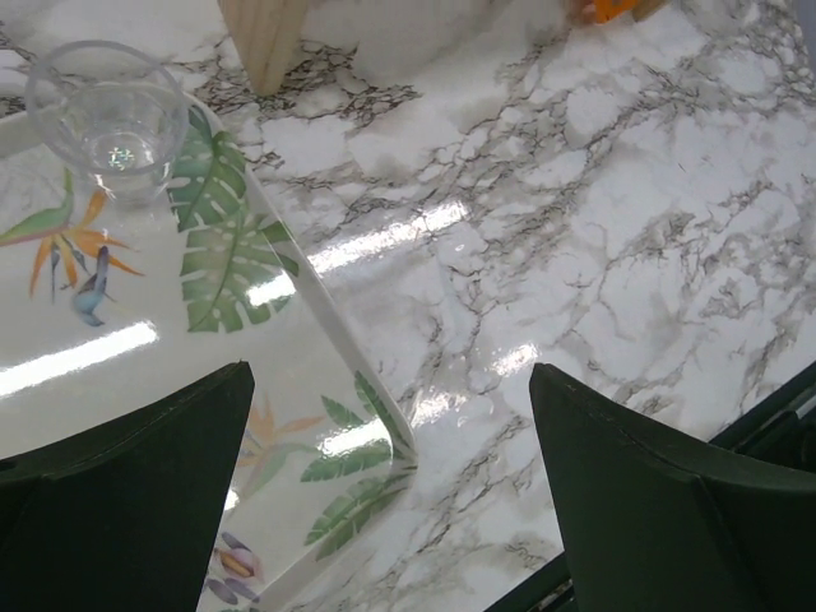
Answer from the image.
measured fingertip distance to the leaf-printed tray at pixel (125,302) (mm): 205
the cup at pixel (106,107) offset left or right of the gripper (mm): 169 to the left
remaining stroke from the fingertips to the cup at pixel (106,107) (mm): 191
